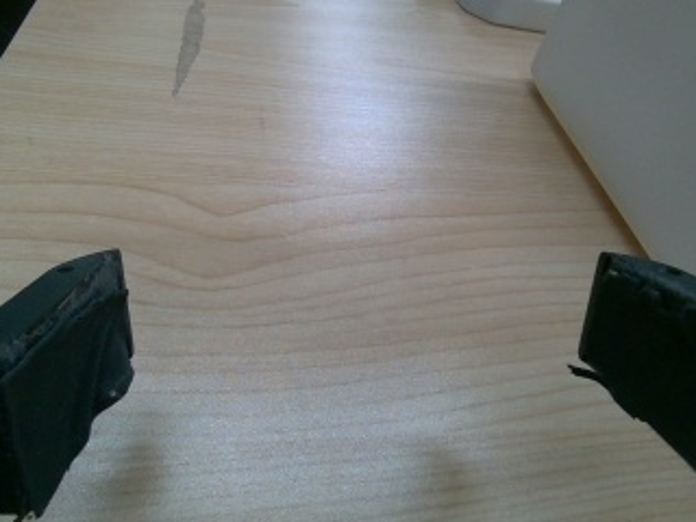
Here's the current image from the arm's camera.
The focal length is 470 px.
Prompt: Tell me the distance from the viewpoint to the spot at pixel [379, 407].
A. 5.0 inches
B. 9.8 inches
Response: A.

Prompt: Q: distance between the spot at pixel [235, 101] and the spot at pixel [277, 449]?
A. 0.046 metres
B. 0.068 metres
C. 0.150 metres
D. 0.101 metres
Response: C.

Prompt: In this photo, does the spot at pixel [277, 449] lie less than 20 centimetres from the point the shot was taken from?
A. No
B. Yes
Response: B.

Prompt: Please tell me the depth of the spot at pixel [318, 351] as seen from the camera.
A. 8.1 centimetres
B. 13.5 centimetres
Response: B.

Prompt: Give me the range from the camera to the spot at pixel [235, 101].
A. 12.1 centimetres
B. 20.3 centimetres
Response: B.

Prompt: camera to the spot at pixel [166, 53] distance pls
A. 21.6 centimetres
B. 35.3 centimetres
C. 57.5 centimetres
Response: A.

